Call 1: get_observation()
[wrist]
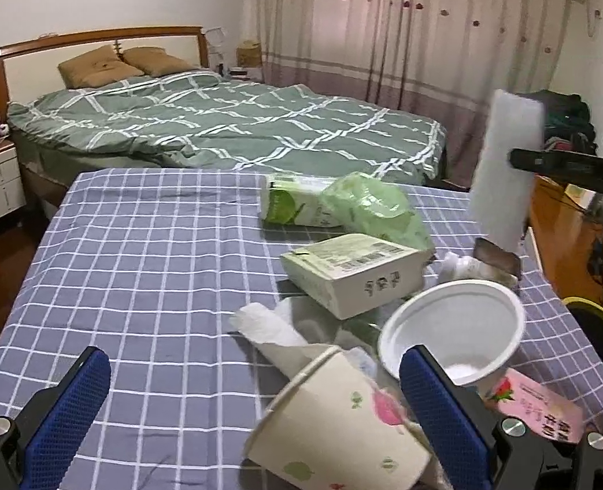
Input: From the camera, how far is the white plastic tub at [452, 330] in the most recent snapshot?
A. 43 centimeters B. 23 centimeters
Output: B
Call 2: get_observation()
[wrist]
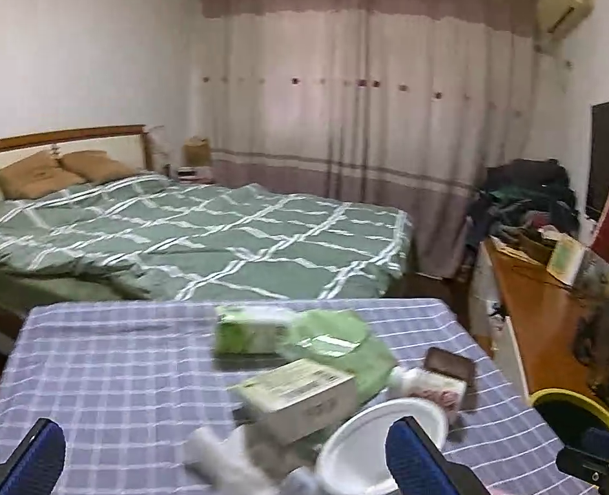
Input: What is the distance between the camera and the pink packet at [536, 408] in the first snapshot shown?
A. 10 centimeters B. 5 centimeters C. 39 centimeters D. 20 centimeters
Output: D
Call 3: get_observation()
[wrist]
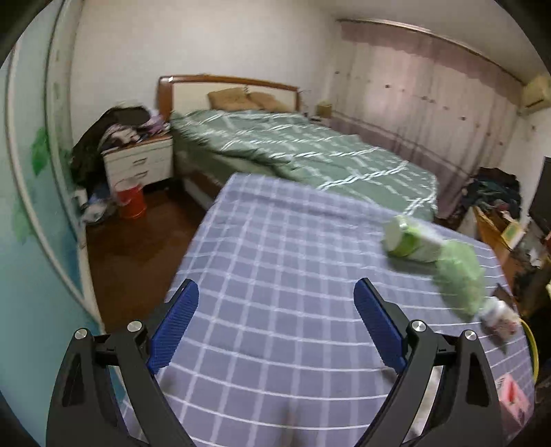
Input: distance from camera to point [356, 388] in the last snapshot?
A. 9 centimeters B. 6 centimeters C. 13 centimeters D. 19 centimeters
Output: C
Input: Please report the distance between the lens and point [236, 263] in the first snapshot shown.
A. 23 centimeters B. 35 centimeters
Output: B
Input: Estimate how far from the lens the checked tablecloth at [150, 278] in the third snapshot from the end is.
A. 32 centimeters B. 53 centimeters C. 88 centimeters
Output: A
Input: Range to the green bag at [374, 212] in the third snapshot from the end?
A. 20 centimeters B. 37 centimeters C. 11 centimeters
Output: B
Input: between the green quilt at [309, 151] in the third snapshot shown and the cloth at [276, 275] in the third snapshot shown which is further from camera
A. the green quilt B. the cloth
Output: A
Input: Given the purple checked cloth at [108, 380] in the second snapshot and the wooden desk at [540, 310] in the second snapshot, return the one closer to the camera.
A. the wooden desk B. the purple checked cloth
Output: B
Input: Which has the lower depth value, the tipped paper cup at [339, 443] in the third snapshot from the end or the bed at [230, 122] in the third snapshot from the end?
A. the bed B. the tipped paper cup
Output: B
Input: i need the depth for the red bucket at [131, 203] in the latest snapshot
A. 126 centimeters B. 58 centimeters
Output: A
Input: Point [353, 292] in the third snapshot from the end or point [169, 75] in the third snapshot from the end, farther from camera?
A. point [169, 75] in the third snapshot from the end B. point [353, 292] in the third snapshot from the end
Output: A
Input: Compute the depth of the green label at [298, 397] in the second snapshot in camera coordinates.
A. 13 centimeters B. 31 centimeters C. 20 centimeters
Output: B
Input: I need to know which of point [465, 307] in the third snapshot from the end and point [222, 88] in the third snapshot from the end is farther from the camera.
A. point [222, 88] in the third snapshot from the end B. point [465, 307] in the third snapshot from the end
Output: A
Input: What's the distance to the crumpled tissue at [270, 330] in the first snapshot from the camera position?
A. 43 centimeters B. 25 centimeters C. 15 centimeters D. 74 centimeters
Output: B
